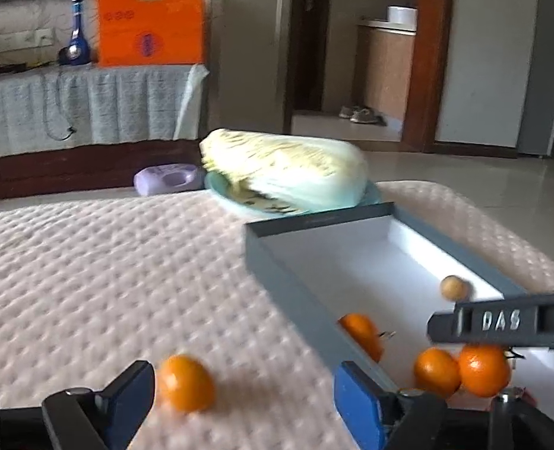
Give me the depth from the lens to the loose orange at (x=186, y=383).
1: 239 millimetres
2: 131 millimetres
1
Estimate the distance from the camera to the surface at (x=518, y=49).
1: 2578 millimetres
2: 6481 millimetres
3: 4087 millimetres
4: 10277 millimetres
1
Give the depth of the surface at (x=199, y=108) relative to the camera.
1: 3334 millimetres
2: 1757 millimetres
2
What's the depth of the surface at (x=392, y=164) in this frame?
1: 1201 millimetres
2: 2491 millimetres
2
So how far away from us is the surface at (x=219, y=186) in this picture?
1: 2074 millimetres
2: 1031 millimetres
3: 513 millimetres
3
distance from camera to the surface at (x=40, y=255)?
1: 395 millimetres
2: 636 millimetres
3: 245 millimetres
1
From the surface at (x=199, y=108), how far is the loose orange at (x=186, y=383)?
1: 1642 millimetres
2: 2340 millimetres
1
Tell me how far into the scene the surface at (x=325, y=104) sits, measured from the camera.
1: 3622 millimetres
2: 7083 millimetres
1
